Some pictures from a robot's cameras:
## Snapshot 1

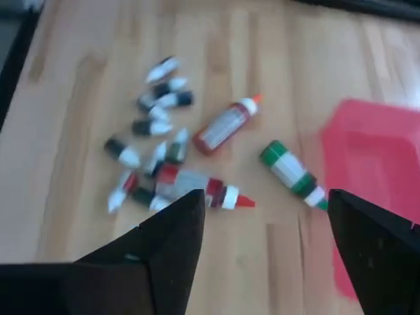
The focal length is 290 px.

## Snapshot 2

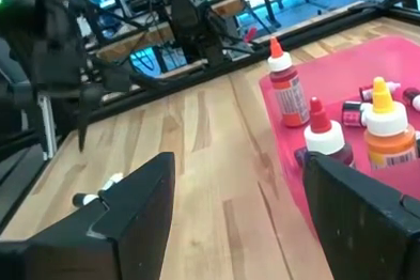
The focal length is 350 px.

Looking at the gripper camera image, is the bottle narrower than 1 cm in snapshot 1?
No
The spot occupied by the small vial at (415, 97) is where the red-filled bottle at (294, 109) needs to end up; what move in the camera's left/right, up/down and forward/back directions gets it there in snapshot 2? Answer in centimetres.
12.6 cm right; 1.3 cm up; 5.1 cm back
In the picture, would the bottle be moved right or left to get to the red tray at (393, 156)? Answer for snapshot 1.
Right
